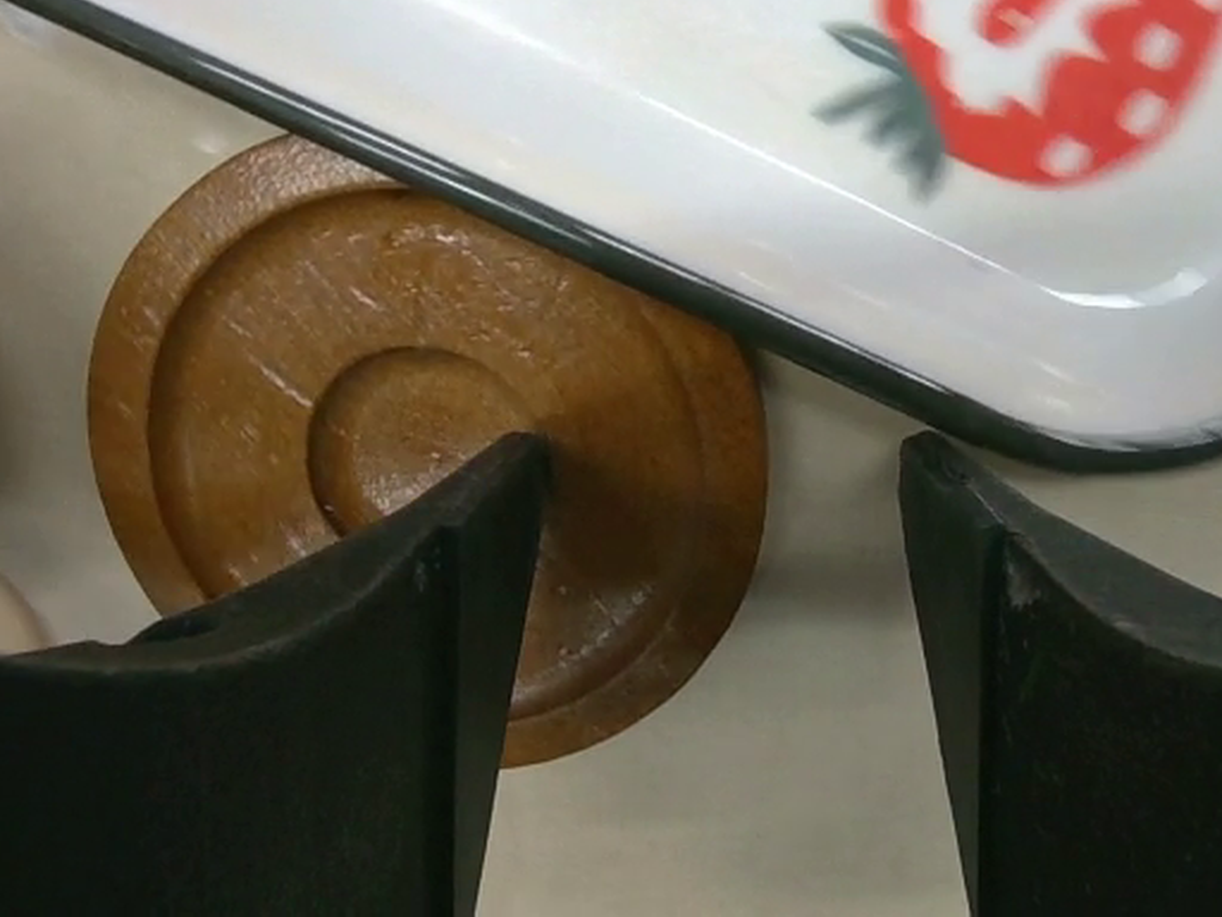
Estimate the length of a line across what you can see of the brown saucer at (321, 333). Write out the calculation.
True size ~ 10.6 cm
Edges: (102, 318), (740, 600)
Apparent size = sqrt((740 - 102)**2 + (600 - 318)**2) = 698 px
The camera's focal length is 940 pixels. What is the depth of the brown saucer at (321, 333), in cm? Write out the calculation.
Depth = focal length * true size / apparent size = 940 * 10.6 / 698 = 14.3 cm
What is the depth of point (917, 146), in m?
0.128
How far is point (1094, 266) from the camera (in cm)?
13.1
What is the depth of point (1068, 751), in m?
0.077
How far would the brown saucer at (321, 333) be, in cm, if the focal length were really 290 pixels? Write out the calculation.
Depth = focal length * true size / apparent size = 290 * 10.6 / 698 = 4.4 cm
